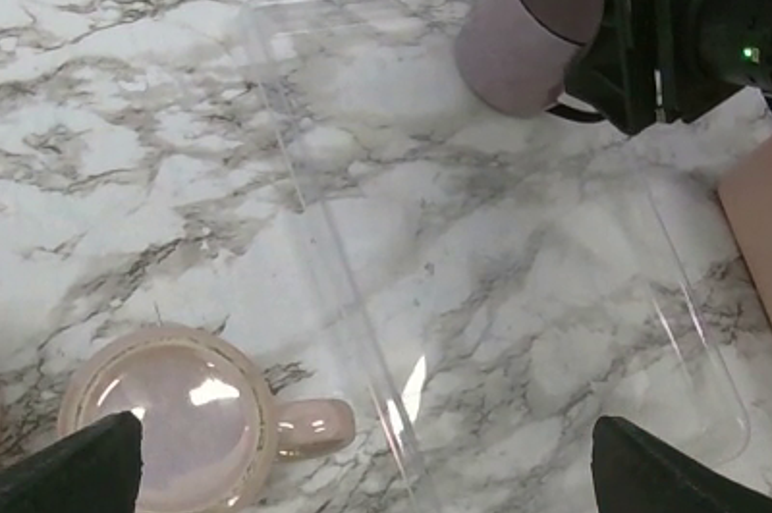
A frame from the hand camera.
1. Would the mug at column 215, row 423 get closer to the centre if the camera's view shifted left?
yes
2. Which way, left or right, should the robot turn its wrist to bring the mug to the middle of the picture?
left
